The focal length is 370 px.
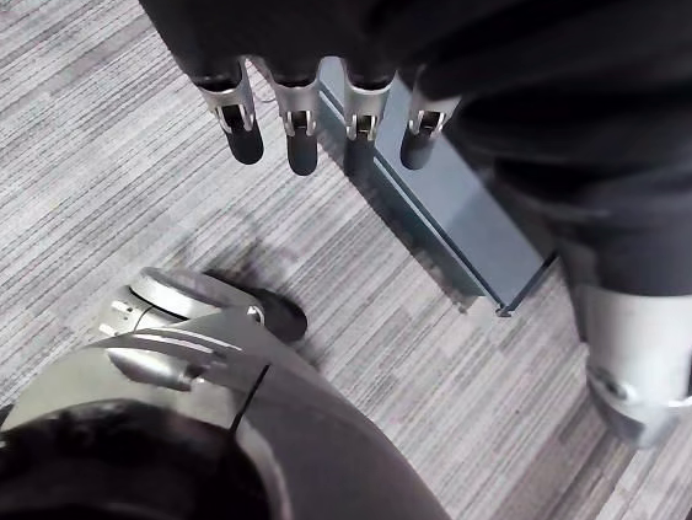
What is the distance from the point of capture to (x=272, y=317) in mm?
521

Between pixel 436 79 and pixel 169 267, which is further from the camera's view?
pixel 169 267

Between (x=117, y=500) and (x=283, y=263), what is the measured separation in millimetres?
461

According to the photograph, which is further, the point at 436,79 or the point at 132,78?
the point at 132,78

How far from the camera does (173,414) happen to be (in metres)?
0.13

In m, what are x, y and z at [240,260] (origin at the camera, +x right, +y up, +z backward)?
(-0.154, 0.000, -0.543)

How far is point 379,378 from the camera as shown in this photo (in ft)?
1.94

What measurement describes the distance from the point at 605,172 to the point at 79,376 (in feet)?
0.59

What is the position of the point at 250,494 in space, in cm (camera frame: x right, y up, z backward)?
(-2.9, -7.1, -11.4)

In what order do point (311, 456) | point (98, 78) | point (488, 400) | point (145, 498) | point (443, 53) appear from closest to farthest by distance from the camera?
point (443, 53), point (145, 498), point (311, 456), point (98, 78), point (488, 400)

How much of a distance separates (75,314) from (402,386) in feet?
1.56

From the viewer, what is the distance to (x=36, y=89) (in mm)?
488

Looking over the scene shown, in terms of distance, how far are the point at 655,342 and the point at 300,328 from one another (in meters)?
0.49

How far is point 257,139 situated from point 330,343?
0.46m

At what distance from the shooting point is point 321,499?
11.8 centimetres

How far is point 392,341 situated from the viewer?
599 mm

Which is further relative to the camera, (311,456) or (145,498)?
(311,456)

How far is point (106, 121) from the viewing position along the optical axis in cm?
51.0

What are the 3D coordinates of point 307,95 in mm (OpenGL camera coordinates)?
(-13, 56, -126)

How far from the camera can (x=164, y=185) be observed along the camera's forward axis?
52.4cm

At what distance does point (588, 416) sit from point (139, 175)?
2.799 ft

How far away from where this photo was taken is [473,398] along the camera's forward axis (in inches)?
24.74

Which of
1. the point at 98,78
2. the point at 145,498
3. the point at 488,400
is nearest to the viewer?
the point at 145,498
